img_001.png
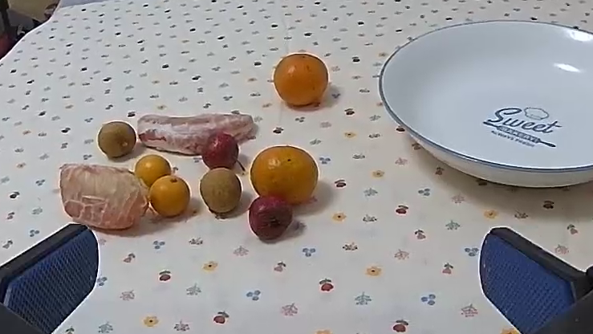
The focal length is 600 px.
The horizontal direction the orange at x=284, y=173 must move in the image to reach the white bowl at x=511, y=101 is right.
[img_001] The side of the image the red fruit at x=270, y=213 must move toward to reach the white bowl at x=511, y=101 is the right.
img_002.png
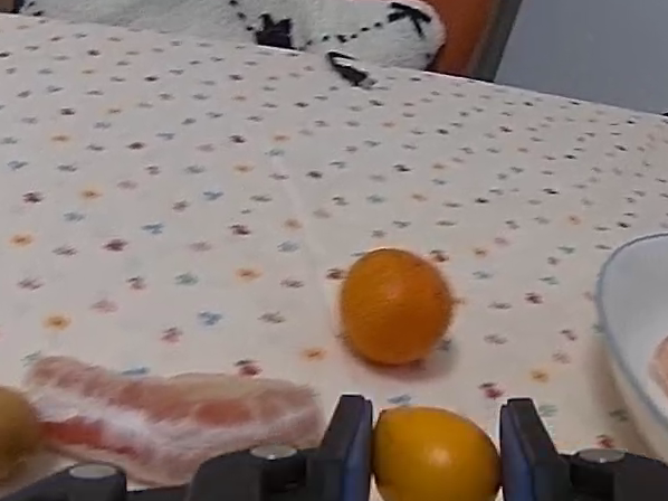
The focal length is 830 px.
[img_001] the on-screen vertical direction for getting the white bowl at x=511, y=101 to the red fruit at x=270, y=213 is down
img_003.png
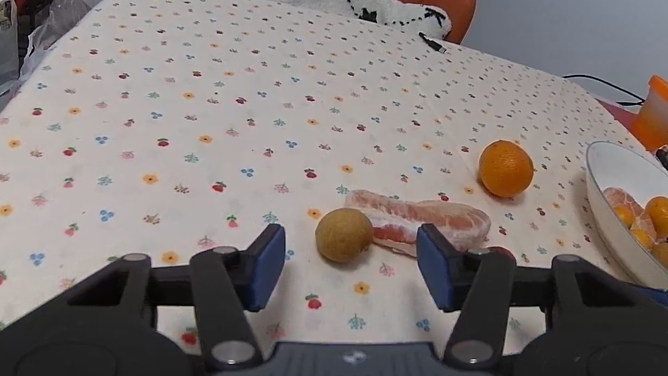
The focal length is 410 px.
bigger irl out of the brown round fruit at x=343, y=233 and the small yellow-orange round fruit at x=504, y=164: the small yellow-orange round fruit
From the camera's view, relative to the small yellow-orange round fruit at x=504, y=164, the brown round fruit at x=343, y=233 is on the left.
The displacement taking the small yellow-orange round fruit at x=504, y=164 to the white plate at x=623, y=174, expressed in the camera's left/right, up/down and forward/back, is 169 millimetres right, 20 millimetres down and 80 millimetres forward.
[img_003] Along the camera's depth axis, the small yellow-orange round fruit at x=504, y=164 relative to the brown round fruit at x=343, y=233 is farther.
